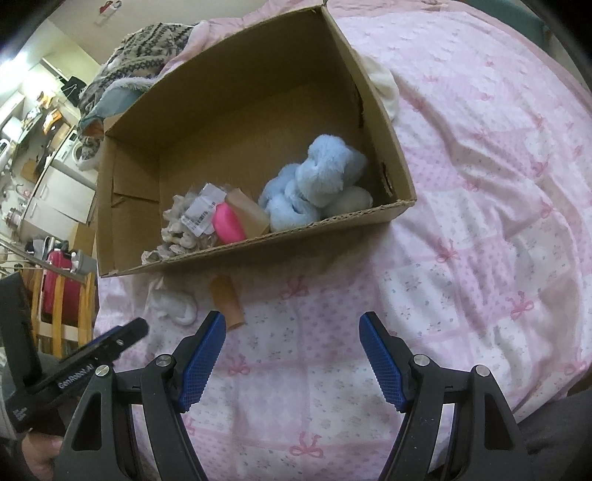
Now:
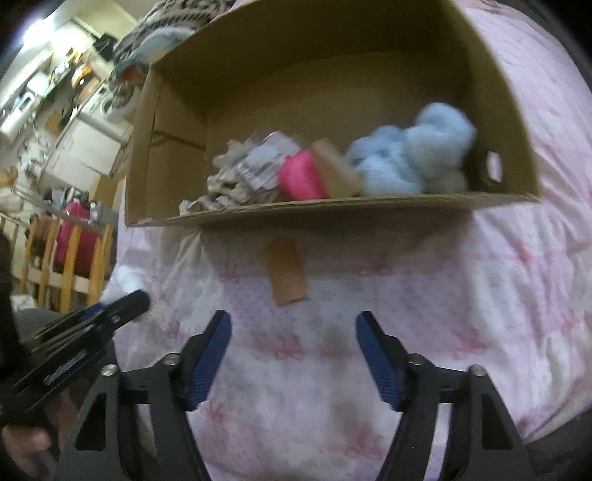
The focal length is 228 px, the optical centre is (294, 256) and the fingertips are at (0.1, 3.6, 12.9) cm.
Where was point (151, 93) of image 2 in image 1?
[108, 159]
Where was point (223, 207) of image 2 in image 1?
[174, 254]
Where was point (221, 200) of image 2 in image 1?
[172, 249]
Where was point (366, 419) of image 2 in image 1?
[303, 420]
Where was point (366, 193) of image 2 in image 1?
[274, 229]
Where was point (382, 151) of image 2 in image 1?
[283, 190]
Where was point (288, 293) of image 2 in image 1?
[230, 320]
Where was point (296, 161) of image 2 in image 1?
[220, 211]
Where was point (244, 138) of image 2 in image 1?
[184, 192]
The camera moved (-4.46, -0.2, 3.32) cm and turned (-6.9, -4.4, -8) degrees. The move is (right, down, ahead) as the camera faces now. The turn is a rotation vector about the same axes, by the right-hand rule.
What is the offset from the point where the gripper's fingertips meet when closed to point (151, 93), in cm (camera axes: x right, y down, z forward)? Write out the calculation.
Same point in image 1: (108, 159)
Lens distortion: too large to triangulate
Depth by eye ≈ 15.3 cm
Right of the camera ≈ -14.6 cm
Down from the camera ≈ -16.7 cm
From the fingertips = (right, down, depth) − fingertips = (-14.6, -16.7, 15.3) − (0.1, 3.6, 12.9) = (-14.7, -20.3, 2.4) cm
Between the fingers? no
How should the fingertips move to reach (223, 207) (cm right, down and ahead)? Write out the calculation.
Same point in image 1: (174, 254)
Lens distortion: too large to triangulate
Depth by eye ≈ 20.4 cm
Right of the camera ≈ -6.6 cm
Down from the camera ≈ -4.6 cm
From the fingertips = (right, down, depth) − fingertips = (-6.6, -4.6, 20.4) − (0.1, 3.6, 12.9) = (-6.7, -8.2, 7.5) cm
Between the fingers? no
